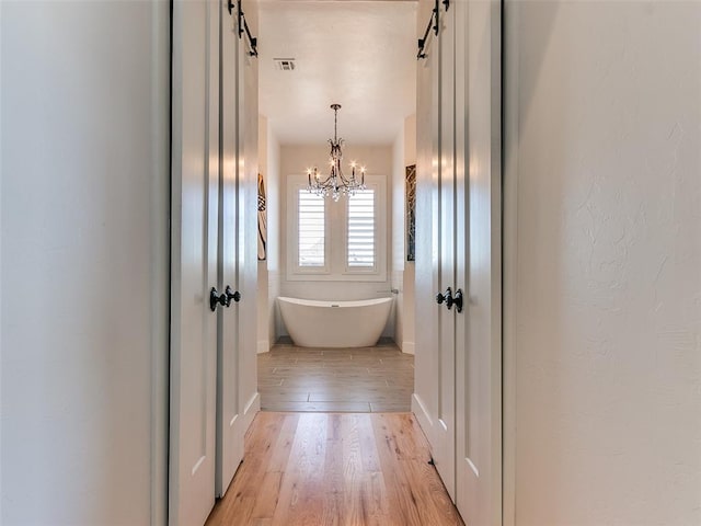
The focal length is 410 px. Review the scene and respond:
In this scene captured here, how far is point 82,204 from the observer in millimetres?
906

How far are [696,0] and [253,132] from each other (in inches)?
89.2

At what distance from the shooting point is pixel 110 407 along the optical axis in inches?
39.6

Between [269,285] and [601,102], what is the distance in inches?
180

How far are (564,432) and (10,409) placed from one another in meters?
1.18

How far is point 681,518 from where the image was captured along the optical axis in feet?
2.21

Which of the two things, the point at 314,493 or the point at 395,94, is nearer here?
the point at 314,493

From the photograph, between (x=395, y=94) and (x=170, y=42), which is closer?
(x=170, y=42)

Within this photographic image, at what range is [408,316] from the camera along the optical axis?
4812mm

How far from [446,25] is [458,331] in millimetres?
1401

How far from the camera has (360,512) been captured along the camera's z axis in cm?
162

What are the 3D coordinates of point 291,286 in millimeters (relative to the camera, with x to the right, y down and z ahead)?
(-848, 341, 5863)

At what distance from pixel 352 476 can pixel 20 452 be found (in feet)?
4.82

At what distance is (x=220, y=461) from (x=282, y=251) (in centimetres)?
429

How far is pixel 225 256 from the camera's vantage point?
5.77ft

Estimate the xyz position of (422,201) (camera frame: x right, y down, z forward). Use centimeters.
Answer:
(43, -37, 243)

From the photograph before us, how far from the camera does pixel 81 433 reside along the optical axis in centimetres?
90

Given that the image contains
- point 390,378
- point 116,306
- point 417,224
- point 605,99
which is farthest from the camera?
point 390,378

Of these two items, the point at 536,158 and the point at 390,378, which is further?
the point at 390,378

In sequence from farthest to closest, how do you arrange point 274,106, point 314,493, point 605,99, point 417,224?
1. point 274,106
2. point 417,224
3. point 314,493
4. point 605,99

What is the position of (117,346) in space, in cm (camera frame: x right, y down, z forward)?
(-60, 21, 104)

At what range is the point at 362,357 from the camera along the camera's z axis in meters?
4.50

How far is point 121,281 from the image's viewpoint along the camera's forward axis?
105 cm
